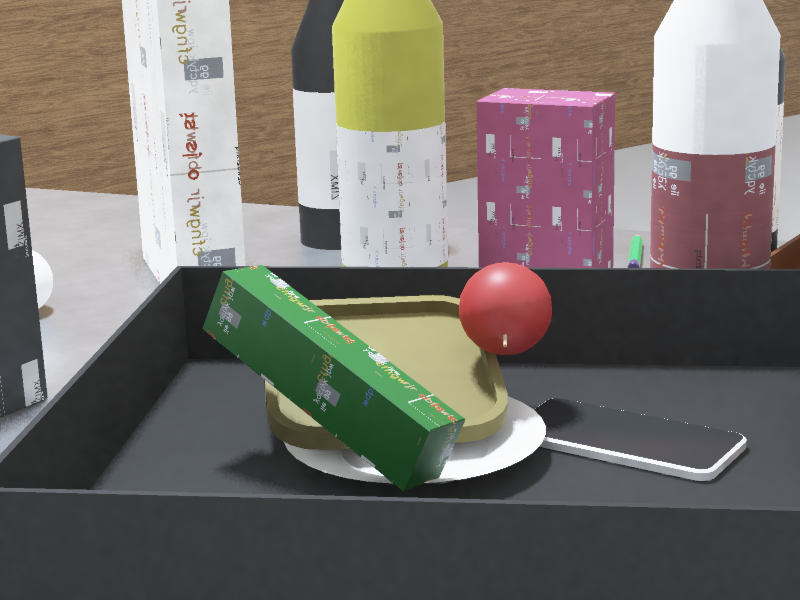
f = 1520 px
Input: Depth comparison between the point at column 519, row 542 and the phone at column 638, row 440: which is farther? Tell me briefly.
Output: Looks like the phone at column 638, row 440.
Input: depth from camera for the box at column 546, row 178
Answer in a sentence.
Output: The depth is 124 cm.
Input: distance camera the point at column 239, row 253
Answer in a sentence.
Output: The camera is 125 cm from the point at column 239, row 253.
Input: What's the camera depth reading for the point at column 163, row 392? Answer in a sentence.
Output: It's roughly 108 cm from the lens.
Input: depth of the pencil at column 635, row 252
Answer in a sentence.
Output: I'd say 136 cm.
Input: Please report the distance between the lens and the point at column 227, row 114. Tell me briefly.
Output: About 122 cm from the camera.
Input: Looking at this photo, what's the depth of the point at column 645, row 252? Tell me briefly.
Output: Maybe 140 cm.
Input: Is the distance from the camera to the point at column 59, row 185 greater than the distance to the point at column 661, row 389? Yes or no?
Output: Yes.
